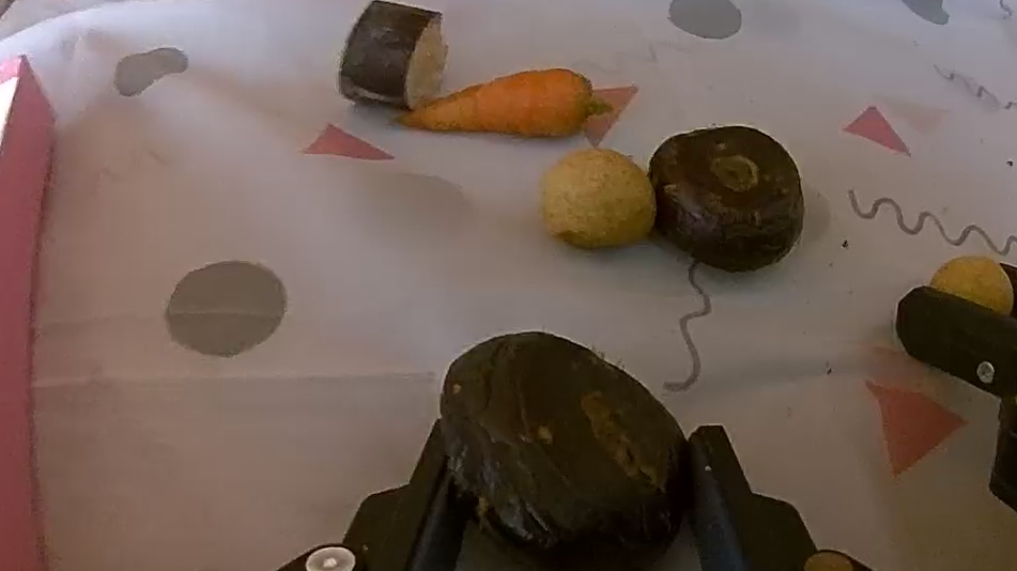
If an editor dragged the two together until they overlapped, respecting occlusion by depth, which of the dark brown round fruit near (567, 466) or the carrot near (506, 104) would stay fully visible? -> the dark brown round fruit
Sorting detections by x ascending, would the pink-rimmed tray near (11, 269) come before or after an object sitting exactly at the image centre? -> before
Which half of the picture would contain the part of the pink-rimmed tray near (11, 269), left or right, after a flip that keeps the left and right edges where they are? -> left
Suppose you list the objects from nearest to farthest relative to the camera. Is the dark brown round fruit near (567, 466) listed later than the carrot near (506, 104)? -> no
